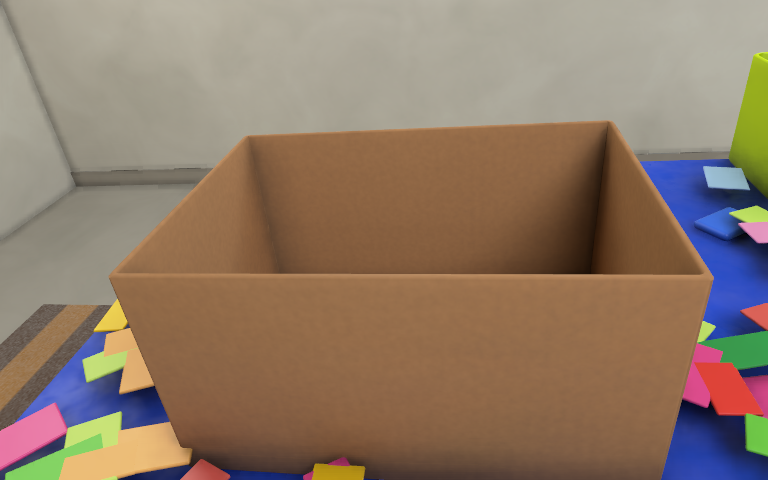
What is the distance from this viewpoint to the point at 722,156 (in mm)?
2317

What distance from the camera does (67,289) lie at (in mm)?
2006

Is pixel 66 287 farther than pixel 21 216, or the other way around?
pixel 21 216

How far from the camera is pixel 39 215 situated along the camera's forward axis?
258.8 cm

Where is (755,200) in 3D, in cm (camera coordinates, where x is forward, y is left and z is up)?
(68.9, -46.7, 5.0)

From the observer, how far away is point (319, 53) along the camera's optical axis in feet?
7.658

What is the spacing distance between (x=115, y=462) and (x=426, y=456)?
0.229 m

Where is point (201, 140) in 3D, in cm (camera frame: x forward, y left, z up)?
(262.7, 87.5, 47.7)

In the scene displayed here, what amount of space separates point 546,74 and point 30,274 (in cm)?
219.8

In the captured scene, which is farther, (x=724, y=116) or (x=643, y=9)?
(x=724, y=116)

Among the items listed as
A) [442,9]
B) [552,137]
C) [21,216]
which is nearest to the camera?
[552,137]

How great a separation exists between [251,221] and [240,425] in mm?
212

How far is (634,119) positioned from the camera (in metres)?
2.297

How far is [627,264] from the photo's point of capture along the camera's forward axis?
418mm

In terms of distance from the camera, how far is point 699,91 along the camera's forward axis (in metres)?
2.204

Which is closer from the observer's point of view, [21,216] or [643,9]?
[643,9]

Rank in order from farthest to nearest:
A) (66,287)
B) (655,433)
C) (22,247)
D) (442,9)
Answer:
(22,247)
(442,9)
(66,287)
(655,433)

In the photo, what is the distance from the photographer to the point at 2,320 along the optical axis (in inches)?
73.80

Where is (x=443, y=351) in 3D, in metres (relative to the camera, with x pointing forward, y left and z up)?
(0.325, -0.035, -0.066)

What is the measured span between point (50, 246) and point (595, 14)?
2.403 metres

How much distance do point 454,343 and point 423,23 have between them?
83.30 inches

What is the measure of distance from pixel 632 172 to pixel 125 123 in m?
2.698

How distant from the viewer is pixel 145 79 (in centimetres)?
250.4
